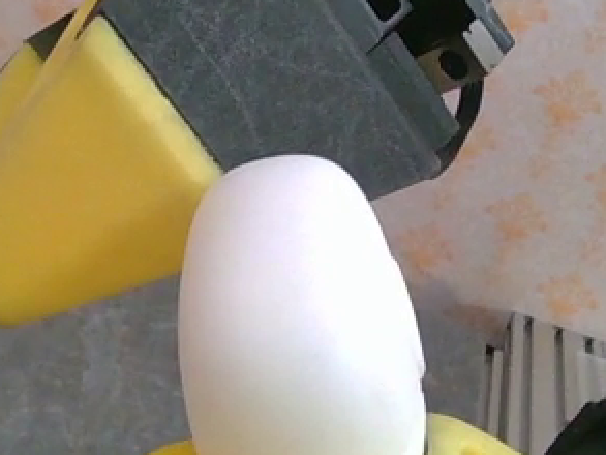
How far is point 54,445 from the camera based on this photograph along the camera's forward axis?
0.536 m

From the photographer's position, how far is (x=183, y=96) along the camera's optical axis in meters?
0.102

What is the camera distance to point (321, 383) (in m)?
0.066

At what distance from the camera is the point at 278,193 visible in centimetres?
7.6

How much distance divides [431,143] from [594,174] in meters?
0.652

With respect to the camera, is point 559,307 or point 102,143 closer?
point 102,143

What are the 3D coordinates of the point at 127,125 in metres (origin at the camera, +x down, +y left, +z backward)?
(-0.012, 0.021, -0.098)

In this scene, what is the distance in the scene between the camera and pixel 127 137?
0.098 metres

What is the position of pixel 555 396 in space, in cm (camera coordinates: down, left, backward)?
(14.4, -21.7, -71.0)

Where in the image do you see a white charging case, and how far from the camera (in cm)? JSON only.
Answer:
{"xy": [300, 346], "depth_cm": 6.7}

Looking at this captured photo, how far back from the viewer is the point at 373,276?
0.072 meters

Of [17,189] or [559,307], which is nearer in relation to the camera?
[17,189]

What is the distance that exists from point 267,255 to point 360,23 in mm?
58

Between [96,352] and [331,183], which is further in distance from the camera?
[96,352]

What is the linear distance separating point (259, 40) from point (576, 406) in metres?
0.664

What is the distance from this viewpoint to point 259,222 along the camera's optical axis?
7.3cm

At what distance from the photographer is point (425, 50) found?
5.82 inches

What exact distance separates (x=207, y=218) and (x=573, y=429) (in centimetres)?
43.6
